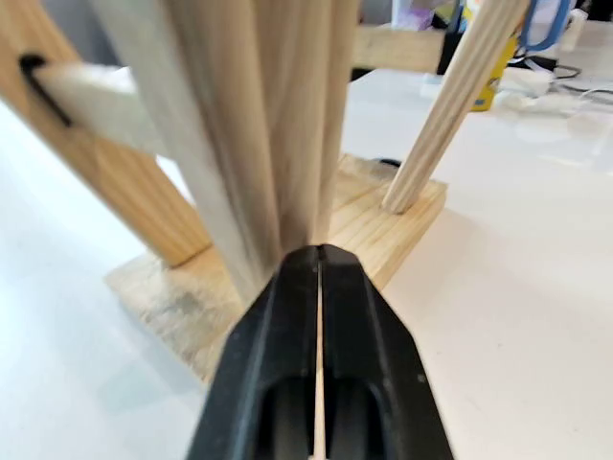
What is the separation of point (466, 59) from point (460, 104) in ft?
0.077

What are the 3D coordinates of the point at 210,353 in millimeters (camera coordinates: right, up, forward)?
(-53, -58, 156)

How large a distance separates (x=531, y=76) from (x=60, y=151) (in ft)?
2.137

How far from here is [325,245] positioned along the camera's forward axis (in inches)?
3.57

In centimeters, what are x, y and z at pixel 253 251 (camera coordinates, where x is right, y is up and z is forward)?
(-1.8, -0.2, 9.2)

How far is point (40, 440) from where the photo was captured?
0.137m

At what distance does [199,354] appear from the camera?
156mm

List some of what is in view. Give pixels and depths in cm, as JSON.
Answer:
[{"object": "seat board", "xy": [402, 225], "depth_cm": 22.3}]

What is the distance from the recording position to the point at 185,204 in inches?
7.48

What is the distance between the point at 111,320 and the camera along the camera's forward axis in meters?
0.187

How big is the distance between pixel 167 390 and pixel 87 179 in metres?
0.118

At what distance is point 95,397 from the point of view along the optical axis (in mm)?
153

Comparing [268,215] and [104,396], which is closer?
[268,215]

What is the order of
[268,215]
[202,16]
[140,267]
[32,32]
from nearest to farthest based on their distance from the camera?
[202,16] < [268,215] < [32,32] < [140,267]

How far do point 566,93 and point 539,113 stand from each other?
11.5 cm

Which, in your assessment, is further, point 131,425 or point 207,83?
point 131,425

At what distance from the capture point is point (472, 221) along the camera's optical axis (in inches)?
9.99

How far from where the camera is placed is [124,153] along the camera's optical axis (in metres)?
0.157
